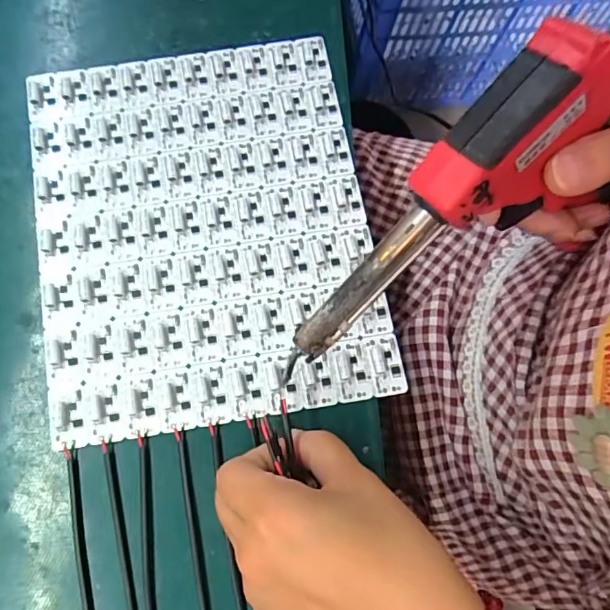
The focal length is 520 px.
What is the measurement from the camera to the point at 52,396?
0.270 meters

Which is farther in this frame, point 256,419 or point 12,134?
point 12,134

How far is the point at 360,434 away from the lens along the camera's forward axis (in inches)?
11.04

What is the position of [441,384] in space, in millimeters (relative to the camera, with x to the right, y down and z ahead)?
(92, 57, 367)

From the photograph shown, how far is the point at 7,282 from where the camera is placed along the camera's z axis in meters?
0.290

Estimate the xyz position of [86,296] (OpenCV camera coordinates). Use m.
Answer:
(-0.126, -0.004, 0.287)

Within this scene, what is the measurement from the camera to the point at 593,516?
0.240 meters

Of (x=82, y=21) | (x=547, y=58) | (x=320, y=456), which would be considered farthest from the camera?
(x=82, y=21)

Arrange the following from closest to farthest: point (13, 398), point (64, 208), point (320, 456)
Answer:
point (320, 456)
point (13, 398)
point (64, 208)

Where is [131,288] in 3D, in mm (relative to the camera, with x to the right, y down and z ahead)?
(-103, -9, 296)

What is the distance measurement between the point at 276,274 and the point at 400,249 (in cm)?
9.2

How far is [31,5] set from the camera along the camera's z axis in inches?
13.88

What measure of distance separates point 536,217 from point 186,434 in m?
0.215

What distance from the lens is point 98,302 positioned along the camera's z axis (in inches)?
11.45

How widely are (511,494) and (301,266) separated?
20.8 centimetres

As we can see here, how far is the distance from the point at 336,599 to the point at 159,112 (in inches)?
11.61

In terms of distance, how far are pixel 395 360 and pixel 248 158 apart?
0.506 feet

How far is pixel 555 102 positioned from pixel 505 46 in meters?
1.048

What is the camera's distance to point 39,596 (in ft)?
0.784

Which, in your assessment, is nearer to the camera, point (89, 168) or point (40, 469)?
point (40, 469)

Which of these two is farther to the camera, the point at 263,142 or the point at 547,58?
the point at 263,142

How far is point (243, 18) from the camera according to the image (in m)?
0.362

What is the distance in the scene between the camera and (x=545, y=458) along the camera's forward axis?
0.254 metres
